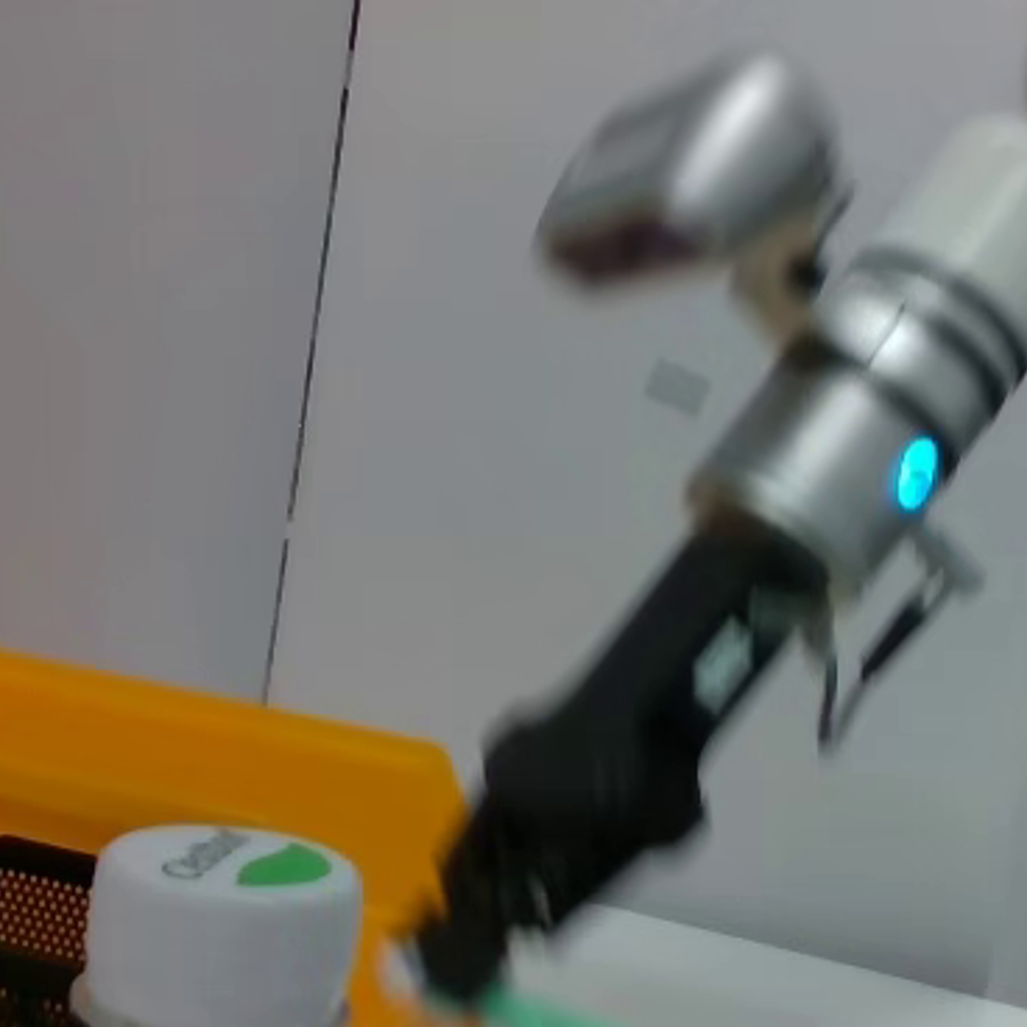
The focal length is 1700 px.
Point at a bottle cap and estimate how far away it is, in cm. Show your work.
Location: (224, 927)
Opposite edges: (89, 915), (352, 948)
Size in pixels = √((352 − 89)² + (948 − 915)²) = 265 px
Actual size ≈ 3.0 cm
Distance from the camera = focal length × actual size / size in pixels = 1700 × 3.0 / 265 = 19.2 cm
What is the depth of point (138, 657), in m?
0.759
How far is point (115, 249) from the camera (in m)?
0.681
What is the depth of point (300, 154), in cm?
81.0
